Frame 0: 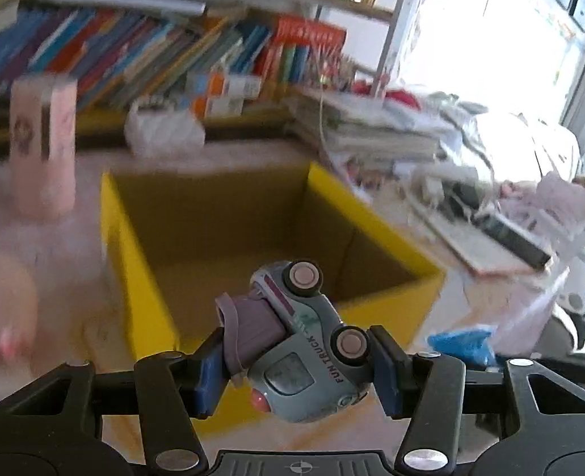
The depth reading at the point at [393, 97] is 105 centimeters.
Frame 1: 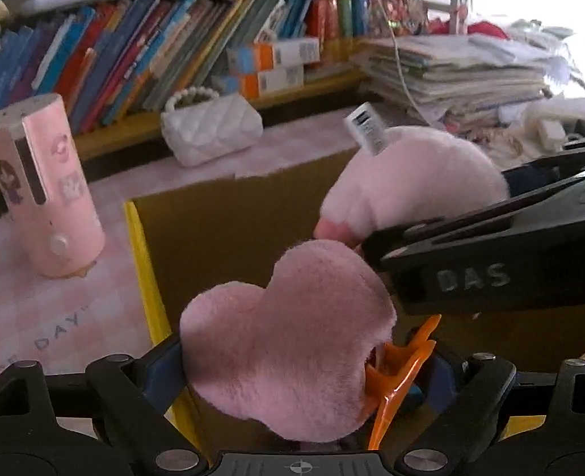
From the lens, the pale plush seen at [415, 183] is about 16 centimeters away.
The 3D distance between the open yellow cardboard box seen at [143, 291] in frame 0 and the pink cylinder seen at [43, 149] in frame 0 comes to 26 centimeters.
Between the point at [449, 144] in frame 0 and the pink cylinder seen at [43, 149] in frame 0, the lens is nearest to the pink cylinder seen at [43, 149] in frame 0.
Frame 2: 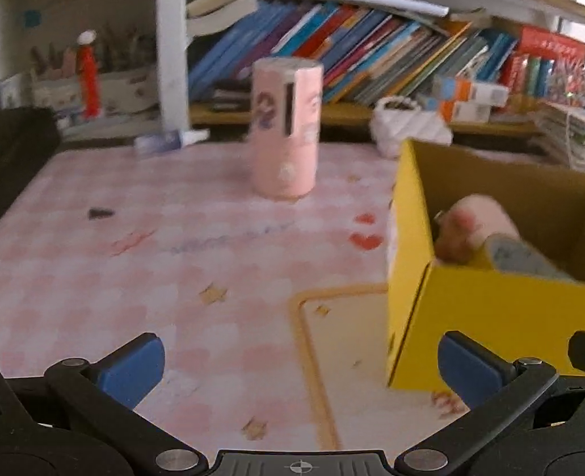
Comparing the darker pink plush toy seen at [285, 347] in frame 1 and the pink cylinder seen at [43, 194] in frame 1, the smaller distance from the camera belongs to the darker pink plush toy.
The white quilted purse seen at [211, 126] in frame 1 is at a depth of 53 centimeters.
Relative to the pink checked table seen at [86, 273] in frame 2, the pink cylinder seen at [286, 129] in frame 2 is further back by 9 centimeters.
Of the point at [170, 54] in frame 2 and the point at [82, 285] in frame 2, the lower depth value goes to the point at [82, 285] in frame 2.
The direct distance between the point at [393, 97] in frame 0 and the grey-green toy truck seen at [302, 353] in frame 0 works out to 104 centimeters.
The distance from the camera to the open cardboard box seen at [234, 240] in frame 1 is 30 centimeters.
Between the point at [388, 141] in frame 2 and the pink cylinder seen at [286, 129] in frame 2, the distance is 23 centimeters.
